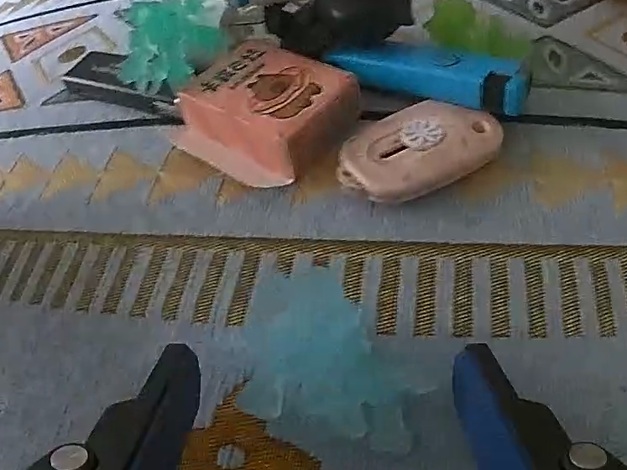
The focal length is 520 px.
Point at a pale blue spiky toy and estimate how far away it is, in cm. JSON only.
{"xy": [330, 365], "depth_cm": 13.0}
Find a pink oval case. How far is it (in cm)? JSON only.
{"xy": [417, 147], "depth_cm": 15.8}
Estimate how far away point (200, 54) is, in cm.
18.3
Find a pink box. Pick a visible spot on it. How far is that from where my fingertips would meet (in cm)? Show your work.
Where the fingertips would meet: pixel (326, 365), depth ≈ 12.9 cm
Pink box: pixel (266, 119), depth ≈ 16.3 cm
Forward = object depth − fingertip depth = 16.3 − 12.9 = 3.4 cm
Right of the fingertips ≈ -1.9 cm
Down from the fingertips ≈ -7.0 cm
Straight-line distance = √(forward² + right² + down²) = √(3.4² + (-1.9)² + (-7.0)²) = 8.0 cm
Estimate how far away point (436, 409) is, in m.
0.12
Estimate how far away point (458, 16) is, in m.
0.19
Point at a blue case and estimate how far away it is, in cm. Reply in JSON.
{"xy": [430, 75], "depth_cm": 17.1}
